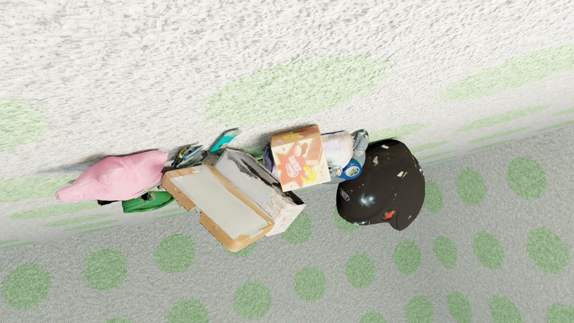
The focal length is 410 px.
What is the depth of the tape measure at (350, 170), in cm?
101.4
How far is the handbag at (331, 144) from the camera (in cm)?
93.4
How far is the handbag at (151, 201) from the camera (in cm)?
108.8
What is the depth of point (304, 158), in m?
0.744
